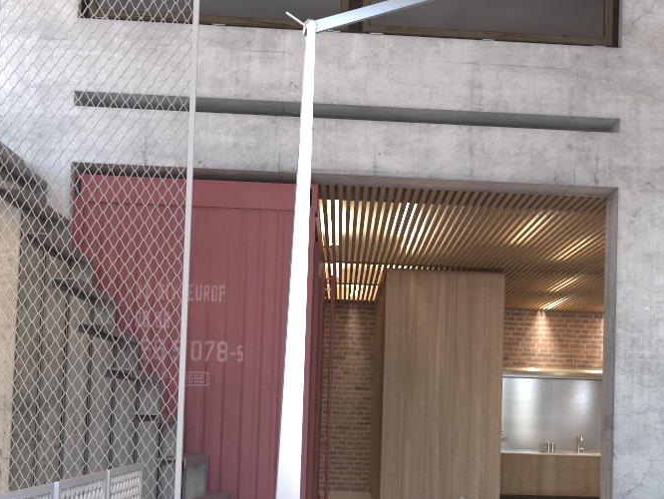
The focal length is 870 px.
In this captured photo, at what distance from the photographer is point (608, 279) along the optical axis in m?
7.12

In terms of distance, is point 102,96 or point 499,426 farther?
point 499,426

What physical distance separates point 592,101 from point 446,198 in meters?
1.42

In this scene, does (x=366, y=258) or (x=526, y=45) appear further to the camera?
(x=366, y=258)

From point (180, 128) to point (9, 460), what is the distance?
288 cm

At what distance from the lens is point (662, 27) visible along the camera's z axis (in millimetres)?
7290

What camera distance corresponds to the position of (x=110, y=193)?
283 inches

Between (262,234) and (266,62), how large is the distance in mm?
1342

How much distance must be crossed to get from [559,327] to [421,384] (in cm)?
496

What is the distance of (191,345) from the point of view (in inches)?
274

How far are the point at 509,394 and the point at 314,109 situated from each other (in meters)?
8.18

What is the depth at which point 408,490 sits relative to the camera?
34.0 feet

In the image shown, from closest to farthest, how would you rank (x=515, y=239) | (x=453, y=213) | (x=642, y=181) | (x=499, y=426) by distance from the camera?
(x=642, y=181), (x=453, y=213), (x=515, y=239), (x=499, y=426)

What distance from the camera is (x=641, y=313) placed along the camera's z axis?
6.85 m

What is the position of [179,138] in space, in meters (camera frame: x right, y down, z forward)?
(-1.18, -0.84, 7.15)

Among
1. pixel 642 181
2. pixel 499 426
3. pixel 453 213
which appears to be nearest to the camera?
pixel 642 181

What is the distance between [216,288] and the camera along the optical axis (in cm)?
704

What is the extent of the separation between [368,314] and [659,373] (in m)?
8.27

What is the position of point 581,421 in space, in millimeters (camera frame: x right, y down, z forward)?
(4125, 2810, 13988)

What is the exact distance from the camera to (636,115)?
7.15 meters

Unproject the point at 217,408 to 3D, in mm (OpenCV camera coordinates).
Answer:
(-903, 1251, 6872)

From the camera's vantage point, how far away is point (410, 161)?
23.3 ft

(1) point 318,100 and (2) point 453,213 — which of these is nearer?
(1) point 318,100
